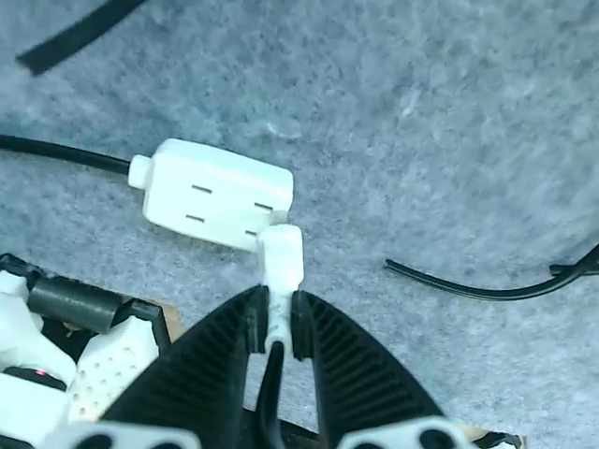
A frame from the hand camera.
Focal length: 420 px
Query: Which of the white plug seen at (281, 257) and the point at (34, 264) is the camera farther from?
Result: point at (34, 264)
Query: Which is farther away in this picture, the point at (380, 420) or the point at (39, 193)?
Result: point at (39, 193)
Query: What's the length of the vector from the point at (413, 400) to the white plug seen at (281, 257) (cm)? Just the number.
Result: 6.6
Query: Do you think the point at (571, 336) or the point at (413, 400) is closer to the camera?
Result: point at (413, 400)
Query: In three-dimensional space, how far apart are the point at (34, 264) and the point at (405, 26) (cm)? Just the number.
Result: 17.8
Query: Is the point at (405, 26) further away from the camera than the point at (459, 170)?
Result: no
